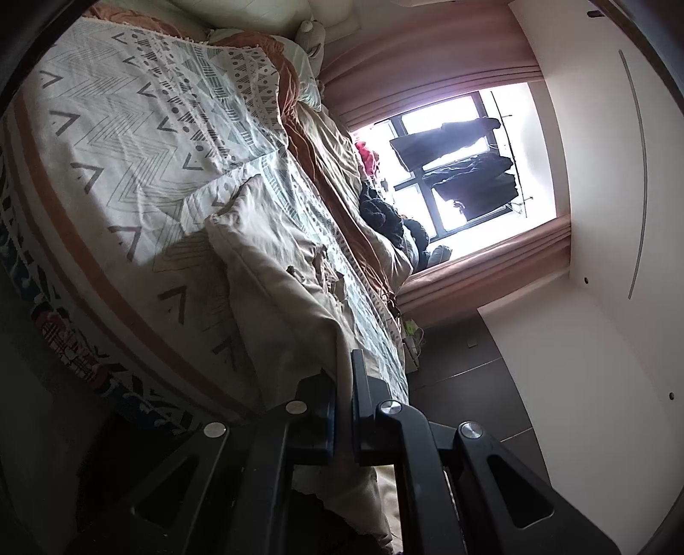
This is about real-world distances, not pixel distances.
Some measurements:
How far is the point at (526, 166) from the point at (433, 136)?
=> Approx. 123 cm.
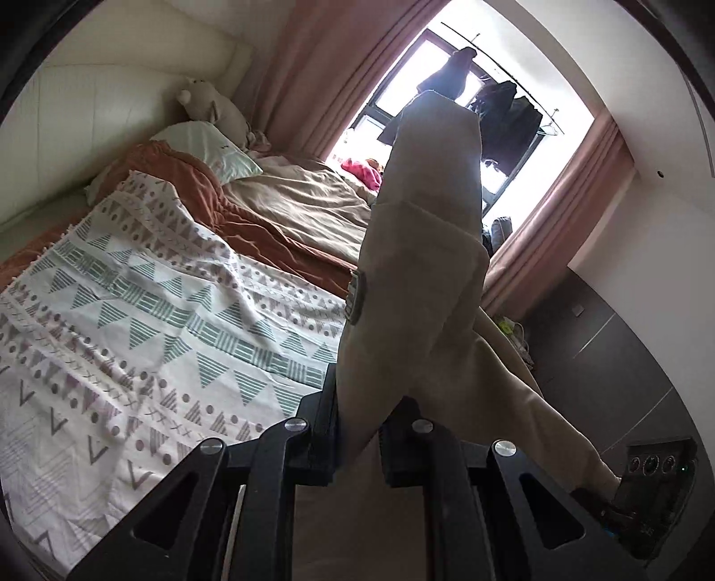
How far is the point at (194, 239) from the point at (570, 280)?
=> Approx. 230 cm.
